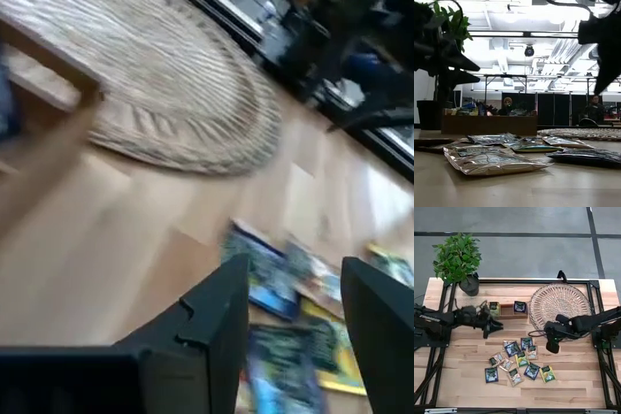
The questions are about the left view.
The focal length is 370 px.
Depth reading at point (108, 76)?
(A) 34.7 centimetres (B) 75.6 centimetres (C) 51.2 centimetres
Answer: A
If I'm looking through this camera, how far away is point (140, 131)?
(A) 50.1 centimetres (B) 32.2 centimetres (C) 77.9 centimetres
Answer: B
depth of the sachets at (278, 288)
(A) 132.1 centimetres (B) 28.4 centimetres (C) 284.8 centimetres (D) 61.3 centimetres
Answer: B
